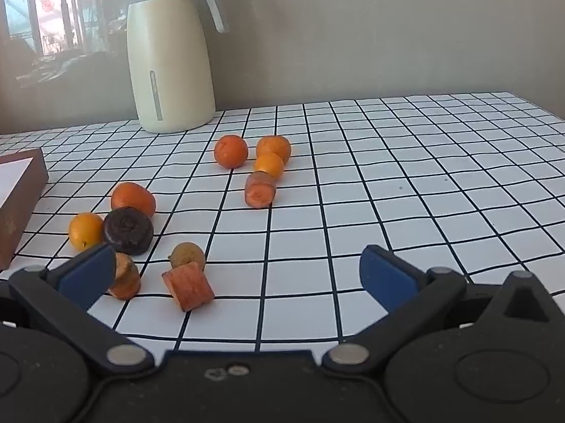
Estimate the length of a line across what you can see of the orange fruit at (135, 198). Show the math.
True span ~ 4.2 cm
Edges: (111, 193), (156, 203)
Span in the image = sqrt((156 - 111)**2 + (203 - 193)**2) = 46 px
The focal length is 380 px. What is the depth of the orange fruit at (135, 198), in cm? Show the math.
Depth = focal length * true span / span in the image = 380 * 4.2 / 46 = 34.7 cm
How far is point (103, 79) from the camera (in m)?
0.717
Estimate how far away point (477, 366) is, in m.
0.046
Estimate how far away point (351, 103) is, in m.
0.626
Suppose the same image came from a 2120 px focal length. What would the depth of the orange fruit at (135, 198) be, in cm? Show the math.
Depth = focal length * true span / span in the image = 2120 * 4.2 / 46 = 193.6 cm
